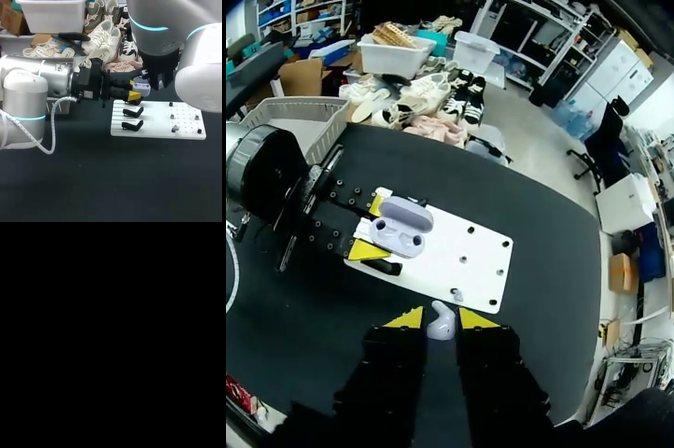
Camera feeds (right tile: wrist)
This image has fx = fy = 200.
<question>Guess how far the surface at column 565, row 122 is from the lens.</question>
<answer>222.4 centimetres</answer>
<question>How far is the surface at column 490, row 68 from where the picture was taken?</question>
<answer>120.9 centimetres</answer>
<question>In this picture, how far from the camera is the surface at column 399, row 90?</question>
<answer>76.6 centimetres</answer>
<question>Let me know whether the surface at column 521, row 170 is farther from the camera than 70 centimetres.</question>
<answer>yes</answer>
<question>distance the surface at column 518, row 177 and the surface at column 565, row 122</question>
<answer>267.0 centimetres</answer>
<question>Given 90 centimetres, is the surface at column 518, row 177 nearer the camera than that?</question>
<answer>yes</answer>
